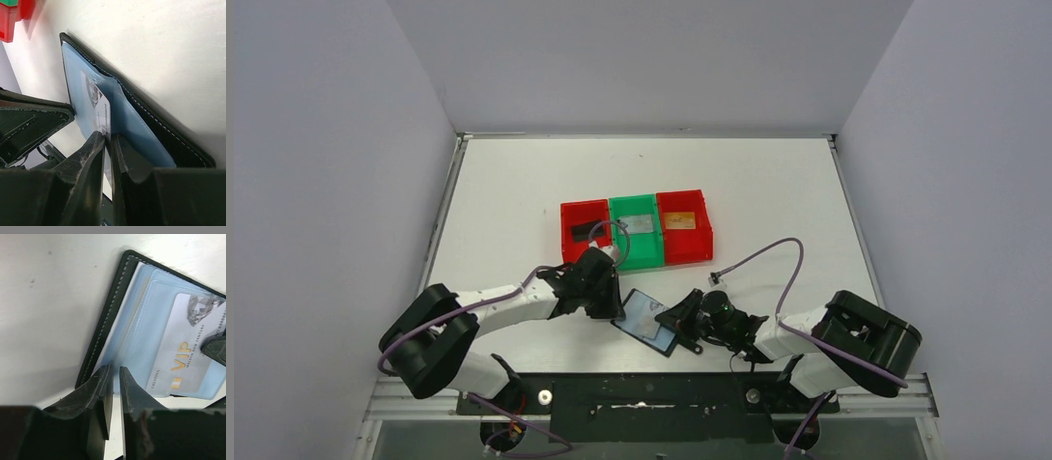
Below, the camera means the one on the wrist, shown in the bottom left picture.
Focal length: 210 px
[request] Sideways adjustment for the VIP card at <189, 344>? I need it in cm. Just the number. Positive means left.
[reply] -5.8
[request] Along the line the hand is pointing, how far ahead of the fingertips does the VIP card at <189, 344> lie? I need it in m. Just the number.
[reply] 0.026
